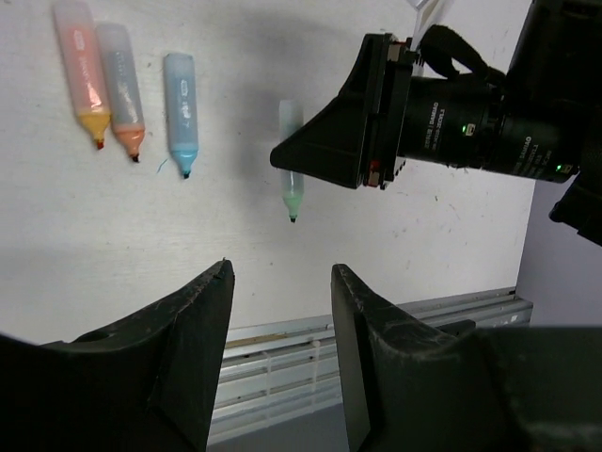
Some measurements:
Please report the distance between the fingertips and the green thin pen. About 210 millimeters
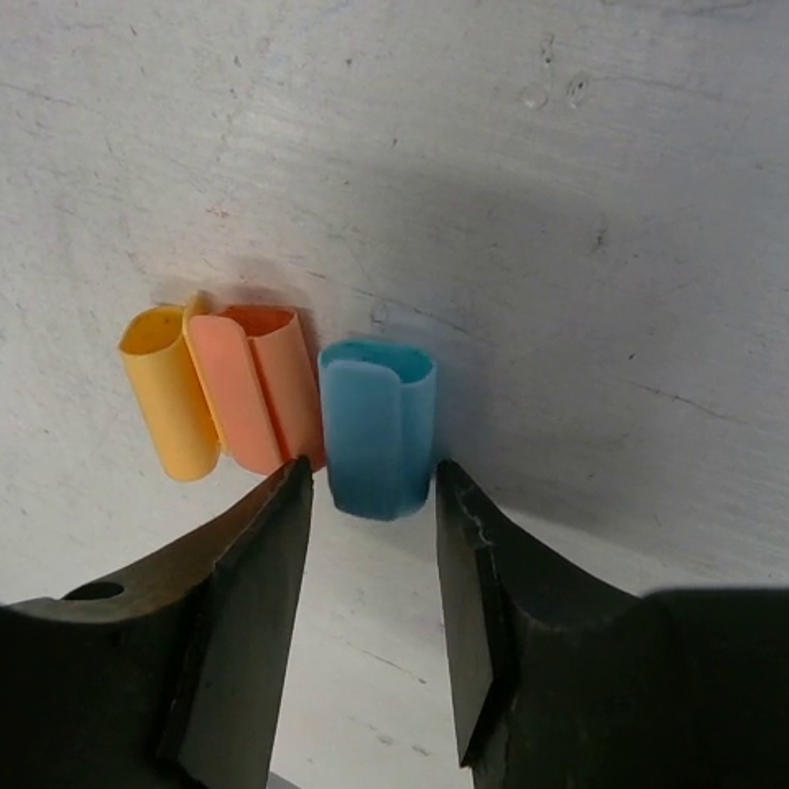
Please report the distance between the fingertips and the blue cap. About 33 millimeters
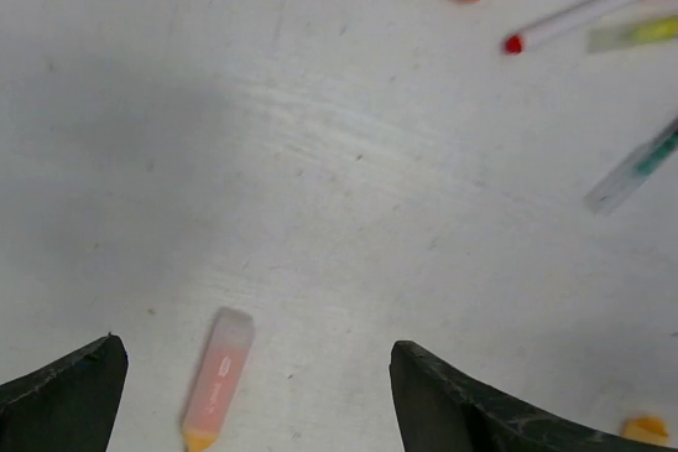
Please report the distance between the fingertips and the red cap. About 221 millimeters
